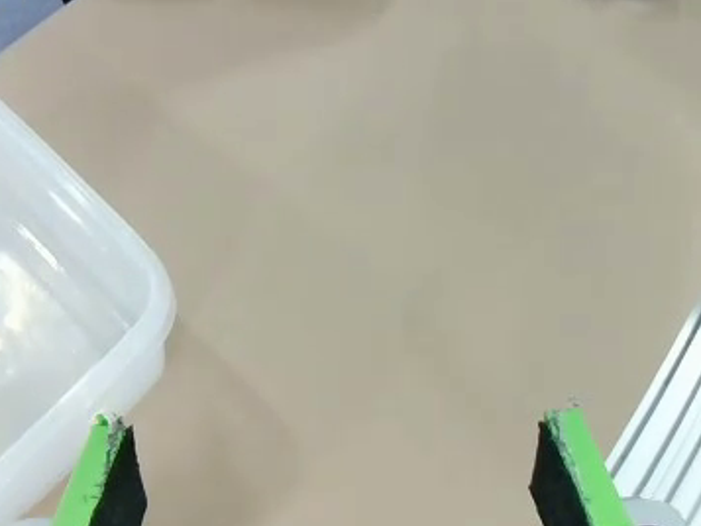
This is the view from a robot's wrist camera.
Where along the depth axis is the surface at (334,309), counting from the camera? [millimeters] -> 483 mm
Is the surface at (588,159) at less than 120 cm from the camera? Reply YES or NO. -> YES
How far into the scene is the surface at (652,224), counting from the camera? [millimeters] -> 536 mm
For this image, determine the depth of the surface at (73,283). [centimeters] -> 46.5 cm
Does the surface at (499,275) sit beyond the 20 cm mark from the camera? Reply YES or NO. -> YES
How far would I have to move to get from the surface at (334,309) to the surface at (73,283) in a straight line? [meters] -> 0.181 m
